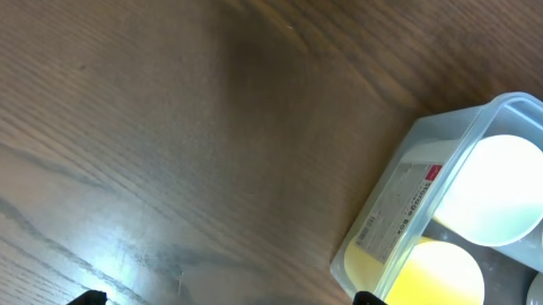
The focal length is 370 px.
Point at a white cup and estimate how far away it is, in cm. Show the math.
Pixel: (497, 198)
Edges: (471, 242), (531, 142)
Span in pixels = √((531 - 471)² + (242 - 142)²) = 117 px
Real span ≈ 7.5 cm
Depth = focal length × real span / span in pixels = 370 × 7.5 / 117 = 23.7 cm
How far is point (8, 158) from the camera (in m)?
0.29
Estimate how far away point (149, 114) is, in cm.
30.0
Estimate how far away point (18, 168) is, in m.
0.29
